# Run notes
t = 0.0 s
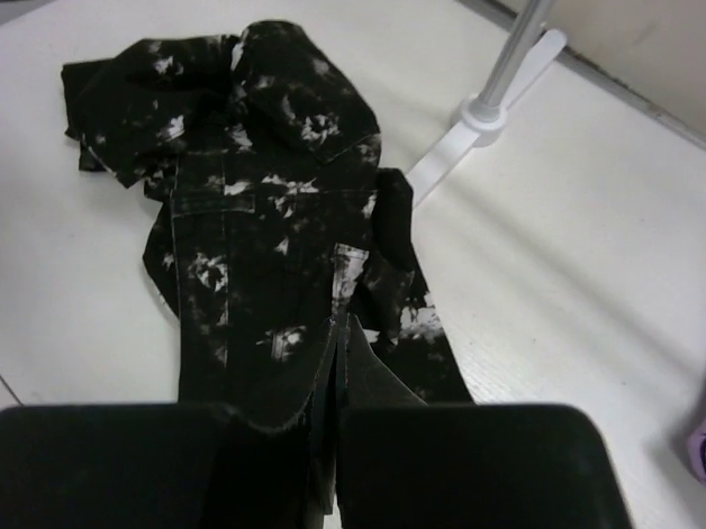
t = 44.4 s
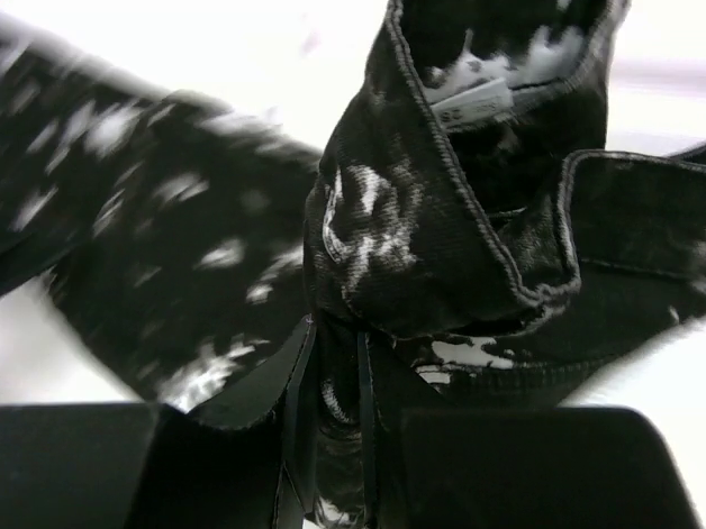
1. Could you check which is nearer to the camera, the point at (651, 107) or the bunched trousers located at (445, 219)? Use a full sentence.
Between the point at (651, 107) and the bunched trousers located at (445, 219), the lens is nearest to the bunched trousers located at (445, 219).
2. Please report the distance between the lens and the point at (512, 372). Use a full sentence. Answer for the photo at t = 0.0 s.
Along the camera's viewing axis, the point at (512, 372) is 39.6 centimeters out.
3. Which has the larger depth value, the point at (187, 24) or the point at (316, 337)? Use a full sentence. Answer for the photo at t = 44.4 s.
Comparing how far the point at (187, 24) and the point at (316, 337) are from the camera, the farther is the point at (187, 24).
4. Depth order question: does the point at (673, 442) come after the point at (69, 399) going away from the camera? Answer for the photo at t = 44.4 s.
No
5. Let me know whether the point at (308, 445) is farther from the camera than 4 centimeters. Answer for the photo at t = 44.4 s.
Yes
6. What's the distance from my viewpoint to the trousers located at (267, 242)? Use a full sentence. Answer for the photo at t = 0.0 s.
The trousers located at (267, 242) is at a depth of 34.9 centimeters.
